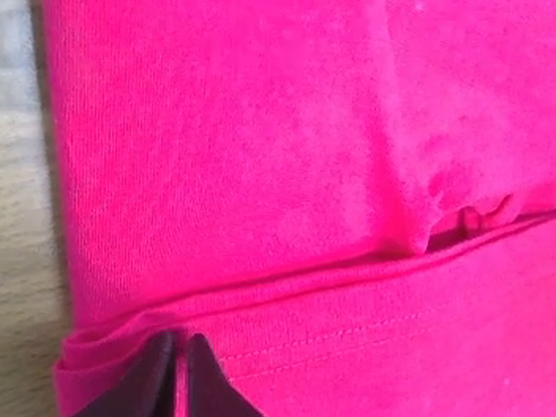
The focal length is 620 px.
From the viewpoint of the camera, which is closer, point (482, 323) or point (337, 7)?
point (337, 7)

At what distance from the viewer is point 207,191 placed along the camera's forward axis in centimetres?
14.5

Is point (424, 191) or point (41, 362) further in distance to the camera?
point (424, 191)

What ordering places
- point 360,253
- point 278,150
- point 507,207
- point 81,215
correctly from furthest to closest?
point 507,207, point 360,253, point 278,150, point 81,215

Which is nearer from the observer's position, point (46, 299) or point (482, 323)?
point (46, 299)

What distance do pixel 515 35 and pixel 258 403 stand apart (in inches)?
5.09

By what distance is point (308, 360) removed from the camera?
169 millimetres

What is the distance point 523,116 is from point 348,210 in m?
0.07

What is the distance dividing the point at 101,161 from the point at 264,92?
4.2 cm

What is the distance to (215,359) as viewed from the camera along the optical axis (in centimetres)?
12.2

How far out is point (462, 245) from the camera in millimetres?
192

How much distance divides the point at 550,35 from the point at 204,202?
0.406 ft

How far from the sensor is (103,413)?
9.0 centimetres

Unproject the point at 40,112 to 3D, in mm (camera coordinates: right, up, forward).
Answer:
(-51, 21, 130)

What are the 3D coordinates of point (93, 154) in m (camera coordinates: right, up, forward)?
(-0.039, 0.012, 0.131)

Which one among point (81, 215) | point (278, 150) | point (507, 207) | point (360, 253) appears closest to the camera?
point (81, 215)

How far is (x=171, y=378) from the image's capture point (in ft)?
0.42

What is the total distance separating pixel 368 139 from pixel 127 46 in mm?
68

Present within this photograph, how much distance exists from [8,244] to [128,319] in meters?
0.03

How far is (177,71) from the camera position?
137 mm

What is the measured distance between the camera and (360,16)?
0.521ft

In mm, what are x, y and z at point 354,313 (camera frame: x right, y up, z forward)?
(21, -29, 173)

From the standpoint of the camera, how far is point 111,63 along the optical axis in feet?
0.42
